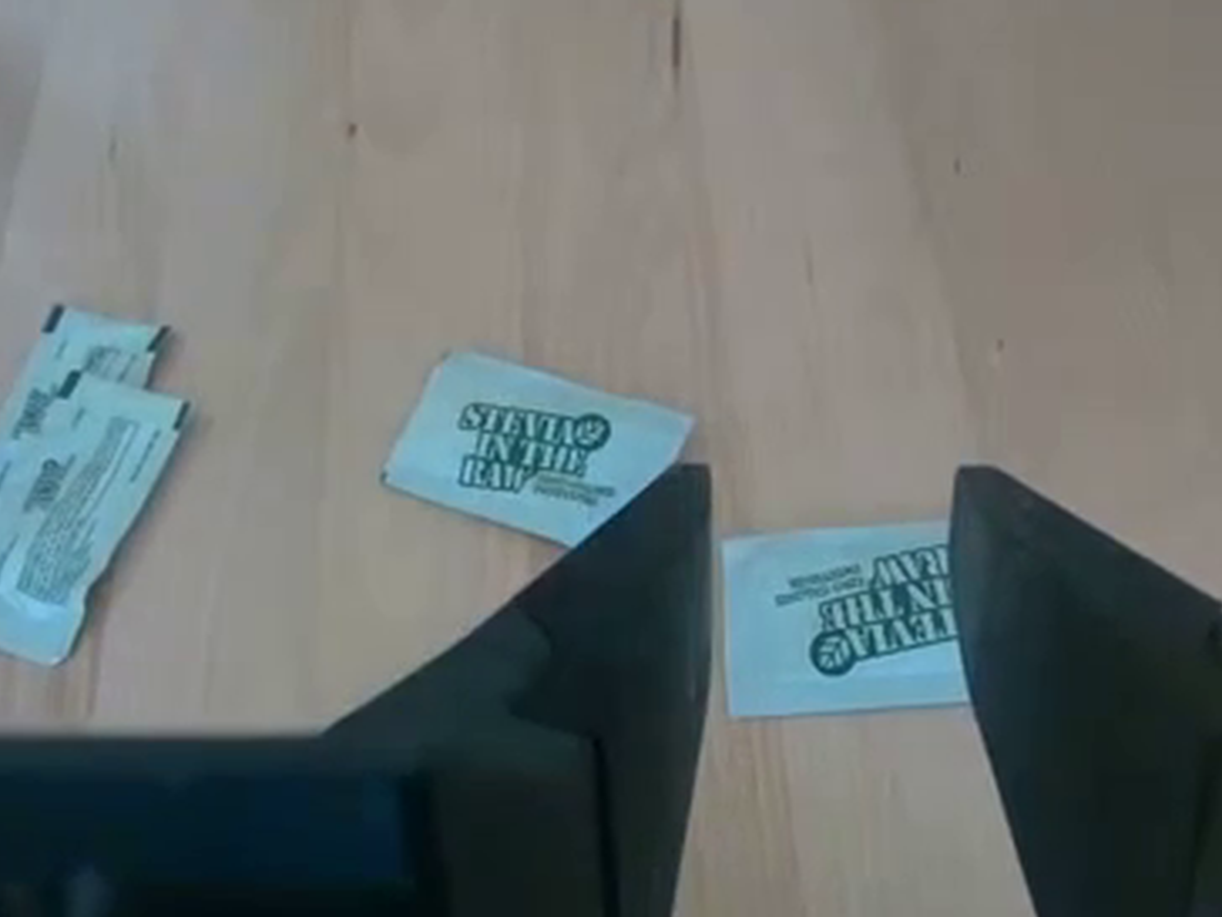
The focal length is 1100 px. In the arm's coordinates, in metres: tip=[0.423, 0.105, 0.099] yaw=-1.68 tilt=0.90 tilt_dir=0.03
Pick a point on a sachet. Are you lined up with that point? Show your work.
Sachet: pixel (847, 613)
Going straight down, the gripper lands at: (884, 742)
Error right in the picture ≈ -0.006 m
Error up in the picture ≈ 0.025 m
Picture right, in the arm's axes = (cos(yaw), sin(yaw)) = (cos(-1.68), sin(-1.68)) = (-0.109, -0.994)
Picture up, in the arm's axes = (-sin(yaw), cos(yaw)) = (0.994, -0.109)
Move = error right · picture right + error up · picture up = -0.006 · (-0.109, -0.994) + 0.025 · (0.994, -0.109) = (0.026, 0.003) m
Target = tip + move = (0.423, 0.105) + (0.026, 0.003) = (0.449, 0.108) m
Distance to move = √(0.026² + 0.003²) = 0.026 m
Lined up (within 0.02 m)? 0.026 ≥ 0.02, so no
